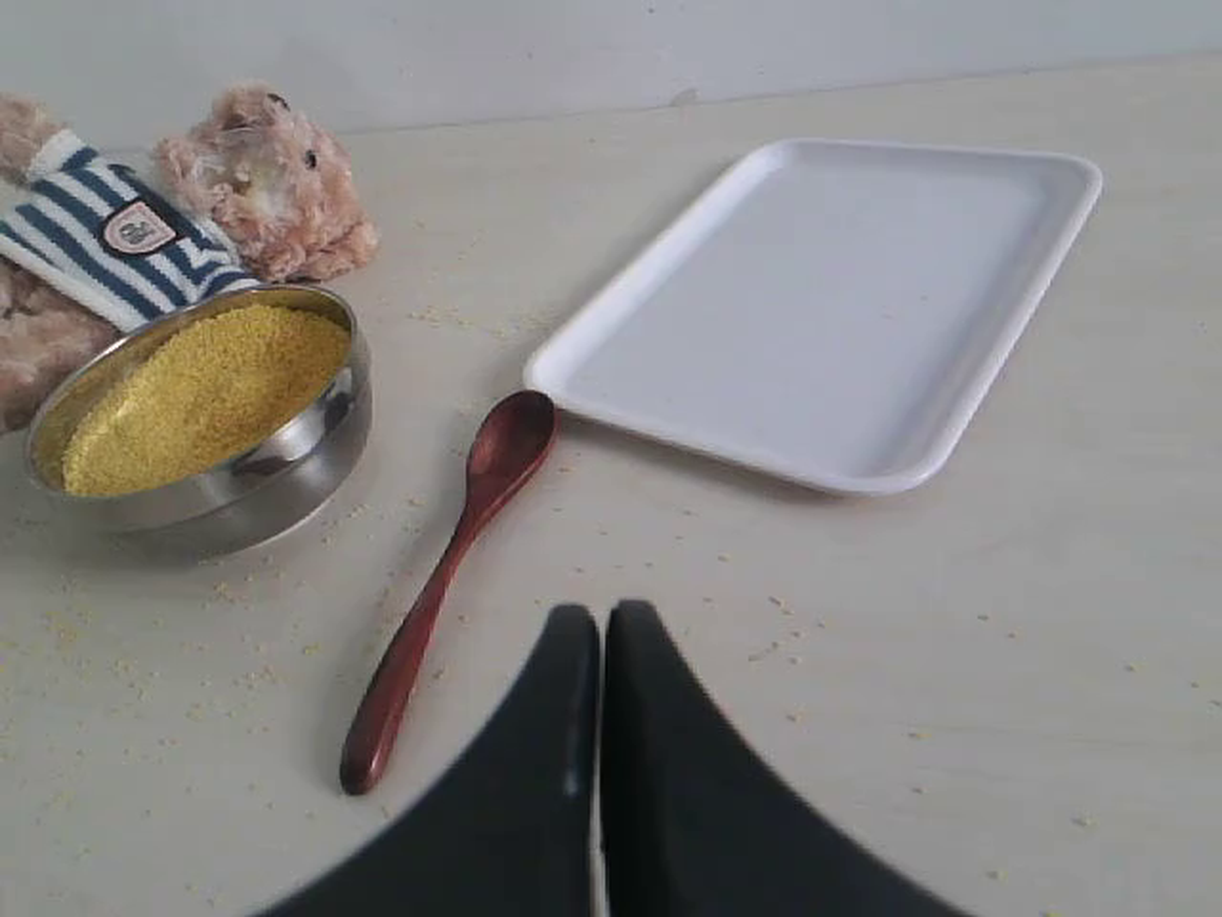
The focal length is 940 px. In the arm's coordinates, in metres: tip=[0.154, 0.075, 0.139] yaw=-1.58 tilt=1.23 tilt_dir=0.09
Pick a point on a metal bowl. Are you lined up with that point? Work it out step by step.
Metal bowl: pixel (266, 469)
Going straight down, the gripper lands: below the image
Offset right in the image ~ -0.157 m
Offset up in the image ~ 0.186 m
Image right, in the arm's axes = (cos(yaw), sin(yaw)) = (cos(-1.58), sin(-1.58)) = (-0.009, -1.000)
Image up, in the arm's axes = (-sin(yaw), cos(yaw)) = (1.000, -0.009)
Move = offset right * image right + offset up * image up = -0.157 * (-0.009, -1.000) + 0.186 * (1.000, -0.009) = (0.187, 0.155) m
Goal = tip + move = (0.154, 0.075) + (0.187, 0.155) = (0.341, 0.230) m
Distance to move = sqrt(0.187**2 + 0.155**2) = 0.243 m
Lined up (within 0.02 m)? 0.243 >= 0.02, so no
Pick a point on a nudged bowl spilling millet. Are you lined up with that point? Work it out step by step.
Nudged bowl spilling millet: pixel (203, 392)
Going straight down, the gripper lands: below the image
Offset right in the image ~ -0.214 m
Offset up in the image ~ 0.259 m
Image right, in the arm's axes = (cos(yaw), sin(yaw)) = (cos(-1.58), sin(-1.58)) = (-0.009, -1.000)
Image up, in the arm's axes = (-sin(yaw), cos(yaw)) = (1.000, -0.009)
Move = offset right * image right + offset up * image up = -0.214 * (-0.009, -1.000) + 0.259 * (1.000, -0.009) = (0.261, 0.212) m
Goal = tip + move = (0.154, 0.075) + (0.261, 0.212) = (0.415, 0.287) m
Distance to move = sqrt(0.261**2 + 0.212**2) = 0.336 m
Lined up (within 0.02 m)? 0.336 >= 0.02, so no
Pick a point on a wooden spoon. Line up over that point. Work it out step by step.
Wooden spoon: pixel (388, 698)
Going straight down, the gripper lands: below the image
Offset right in the image ~ -0.111 m
Offset up in the image ~ 0.108 m
Image right, in the arm's axes = (cos(yaw), sin(yaw)) = (cos(-1.58), sin(-1.58)) = (-0.009, -1.000)
Image up, in the arm's axes = (-sin(yaw), cos(yaw)) = (1.000, -0.009)
Move = offset right * image right + offset up * image up = -0.111 * (-0.009, -1.000) + 0.108 * (1.000, -0.009) = (0.109, 0.110) m
Goal = tip + move = (0.154, 0.075) + (0.109, 0.110) = (0.263, 0.185) m
Distance to move = sqrt(0.109**2 + 0.110**2) = 0.155 m
Lined up before moving (within 0.02 m)? 0.155 >= 0.02, so no
